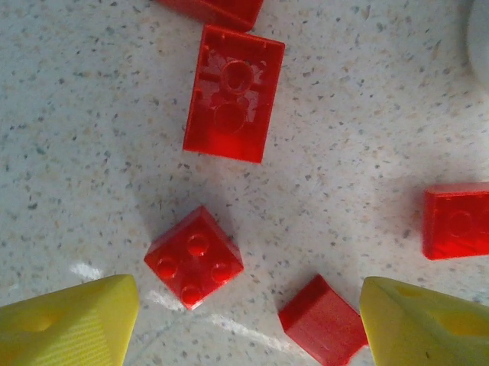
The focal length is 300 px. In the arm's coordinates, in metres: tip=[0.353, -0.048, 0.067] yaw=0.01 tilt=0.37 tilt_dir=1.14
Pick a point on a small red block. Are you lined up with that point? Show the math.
Small red block: pixel (322, 320)
Spot straight below the gripper: (235, 248)
Error right in the picture ≈ 0.044 m
Error up in the picture ≈ -0.039 m
Picture right, in the arm's axes = (cos(yaw), sin(yaw)) = (cos(0.01), sin(0.01)) = (1.000, 0.010)
Picture up, in the arm's axes = (-sin(yaw), cos(yaw)) = (-0.010, 1.000)
Move = error right * picture right + error up * picture up = 0.044 * (1.000, 0.010) + (-0.039) * (-0.010, 1.000) = (0.044, -0.039) m
New position = tip + move = (0.353, -0.048) + (0.044, -0.039) = (0.397, -0.087) m
Length of the move = sqrt(0.044^2 + (-0.039)^2) = 0.059 m
Lined up (within 0.02 m)? 0.059 >= 0.02, so no
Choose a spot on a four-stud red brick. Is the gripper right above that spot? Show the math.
Four-stud red brick: pixel (193, 255)
Spot straight below the gripper: (235, 248)
Error right in the picture ≈ -0.017 m
Error up in the picture ≈ -0.001 m
Picture right, in the arm's axes = (cos(yaw), sin(yaw)) = (cos(0.01), sin(0.01)) = (1.000, 0.010)
Picture up, in the arm's axes = (-sin(yaw), cos(yaw)) = (-0.010, 1.000)
Move = error right * picture right + error up * picture up = -0.017 * (1.000, 0.010) + (-0.001) * (-0.010, 1.000) = (-0.017, -0.001) m
New position = tip + move = (0.353, -0.048) + (-0.017, -0.001) = (0.336, -0.049) m
Length of the move = sqrt((-0.017)^2 + (-0.001)^2) = 0.017 m
Lined up (within 0.02 m)? 0.017 < 0.02, so yes
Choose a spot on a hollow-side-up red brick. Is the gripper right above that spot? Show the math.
Hollow-side-up red brick: pixel (233, 93)
Spot straight below the gripper: (235, 248)
Error right in the picture ≈ 0.000 m
Error up in the picture ≈ 0.065 m
Picture right, in the arm's axes = (cos(yaw), sin(yaw)) = (cos(0.01), sin(0.01)) = (1.000, 0.010)
Picture up, in the arm's axes = (-sin(yaw), cos(yaw)) = (-0.010, 1.000)
Move = error right * picture right + error up * picture up = 0.000 * (1.000, 0.010) + 0.065 * (-0.010, 1.000) = (-0.001, 0.065) m
New position = tip + move = (0.353, -0.048) + (-0.001, 0.065) = (0.352, 0.017) m
Length of the move = sqrt((-0.001)^2 + 0.065^2) = 0.065 m
Lined up (within 0.02 m)? 0.065 >= 0.02, so no
